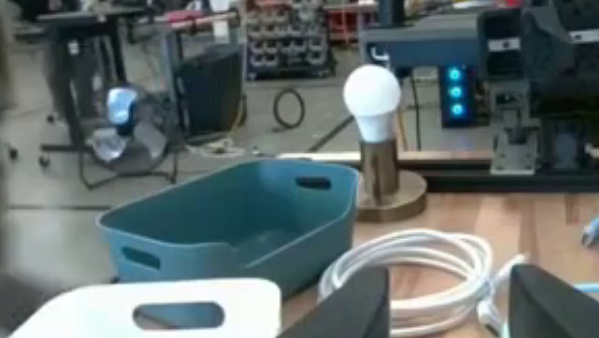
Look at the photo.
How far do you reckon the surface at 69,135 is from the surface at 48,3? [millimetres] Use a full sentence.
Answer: Between the surface at 69,135 and the surface at 48,3, the distance is 785 millimeters.
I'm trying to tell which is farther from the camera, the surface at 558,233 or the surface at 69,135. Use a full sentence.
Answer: Of the surface at 558,233 and the surface at 69,135, the one farther from the camera is the surface at 69,135.
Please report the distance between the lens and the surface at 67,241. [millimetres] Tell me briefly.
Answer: The depth of the surface at 67,241 is 2687 millimeters.
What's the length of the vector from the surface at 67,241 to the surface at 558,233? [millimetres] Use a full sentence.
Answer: From the surface at 67,241 to the surface at 558,233 it is 2476 millimeters.
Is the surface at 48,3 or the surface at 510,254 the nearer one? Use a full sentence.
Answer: Of the surface at 510,254 and the surface at 48,3, the one nearer the lens is the surface at 510,254.
